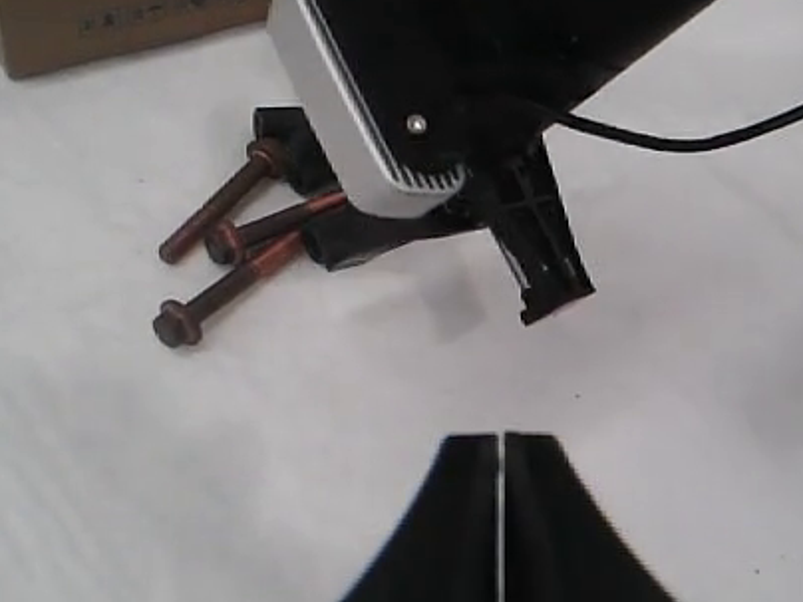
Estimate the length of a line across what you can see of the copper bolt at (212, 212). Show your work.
True size ≈ 7.1 cm
Opposite edges: (164, 261), (279, 146)
Size in the image = √((279 − 164)² + (261 − 146)²) = 163 px
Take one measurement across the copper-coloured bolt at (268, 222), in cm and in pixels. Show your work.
True size ≈ 5.1 cm
Opposite edges: (209, 254), (316, 197)
Size in the image = √((316 − 209)² + (254 − 197)²) = 121 px
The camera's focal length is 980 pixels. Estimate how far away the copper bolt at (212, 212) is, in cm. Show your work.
Distance = focal length × true size ÷ size in the image = 980 × 7.1 ÷ 163 = 42.7 cm
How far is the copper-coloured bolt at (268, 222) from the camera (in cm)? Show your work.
Distance = focal length × true size ÷ size in the image = 980 × 5.1 ÷ 121 = 41.3 cm
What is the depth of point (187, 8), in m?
0.45
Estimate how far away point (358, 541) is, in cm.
34.9
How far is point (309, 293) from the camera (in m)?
0.40
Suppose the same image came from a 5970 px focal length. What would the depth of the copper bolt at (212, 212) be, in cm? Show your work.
Distance = focal length × true size ÷ size in the image = 5970 × 7.1 ÷ 163 = 260.0 cm
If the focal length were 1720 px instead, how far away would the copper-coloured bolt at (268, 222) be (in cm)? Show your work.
Distance = focal length × true size ÷ size in the image = 1720 × 5.1 ÷ 121 = 72.5 cm
